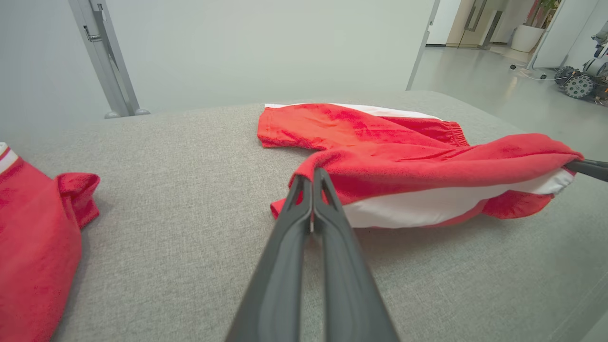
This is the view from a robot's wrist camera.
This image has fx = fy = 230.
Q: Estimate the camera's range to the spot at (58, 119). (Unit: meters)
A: Approximately 0.523 meters.
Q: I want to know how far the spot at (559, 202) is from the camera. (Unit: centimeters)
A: The spot at (559, 202) sits about 27.5 centimeters away.
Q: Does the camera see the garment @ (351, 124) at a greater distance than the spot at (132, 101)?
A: no
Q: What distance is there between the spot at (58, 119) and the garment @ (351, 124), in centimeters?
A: approx 68.8 centimeters
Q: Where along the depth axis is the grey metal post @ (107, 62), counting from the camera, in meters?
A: 0.509 meters from the camera.
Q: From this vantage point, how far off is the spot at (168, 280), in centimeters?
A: It's 15.7 centimeters away.
